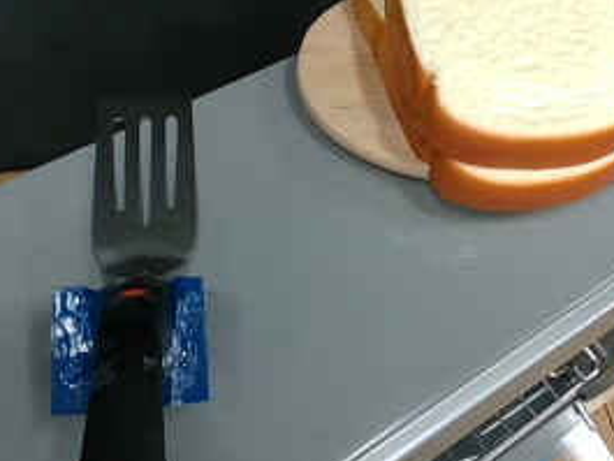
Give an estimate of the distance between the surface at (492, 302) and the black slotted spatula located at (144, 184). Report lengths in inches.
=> 6.2 inches
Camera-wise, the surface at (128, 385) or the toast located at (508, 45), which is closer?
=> the surface at (128, 385)
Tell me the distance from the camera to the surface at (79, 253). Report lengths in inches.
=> 11.6 inches
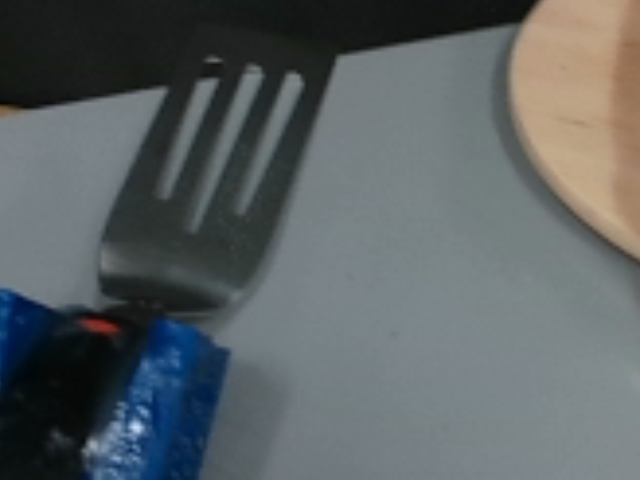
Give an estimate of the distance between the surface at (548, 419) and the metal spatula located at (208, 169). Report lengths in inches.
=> 4.3 inches
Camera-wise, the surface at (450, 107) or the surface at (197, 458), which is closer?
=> the surface at (197, 458)
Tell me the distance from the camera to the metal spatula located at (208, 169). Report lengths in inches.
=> 12.6 inches
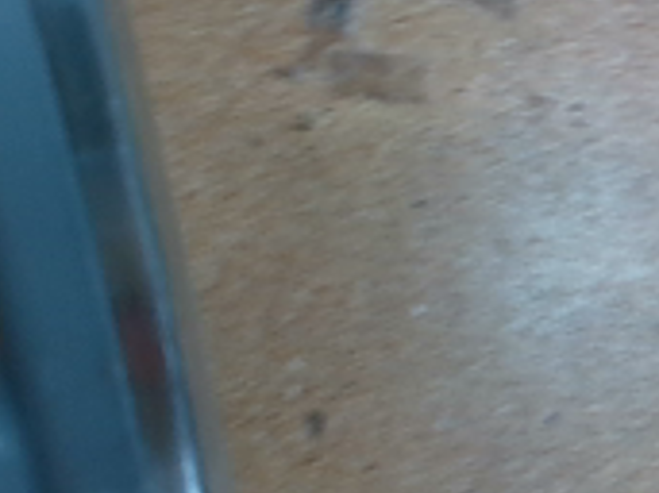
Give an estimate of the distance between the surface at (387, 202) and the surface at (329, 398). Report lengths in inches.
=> 2.1 inches
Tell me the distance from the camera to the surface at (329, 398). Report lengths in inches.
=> 11.8 inches
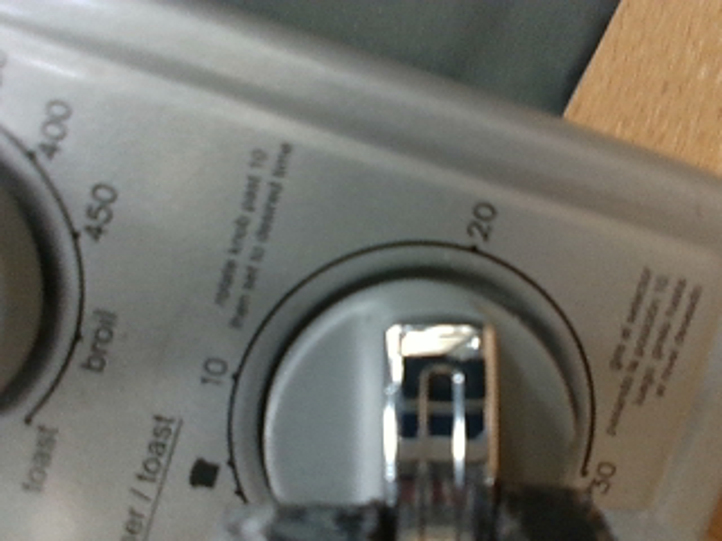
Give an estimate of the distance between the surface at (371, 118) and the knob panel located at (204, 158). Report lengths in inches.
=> 0.7 inches
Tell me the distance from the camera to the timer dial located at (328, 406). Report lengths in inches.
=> 3.0 inches
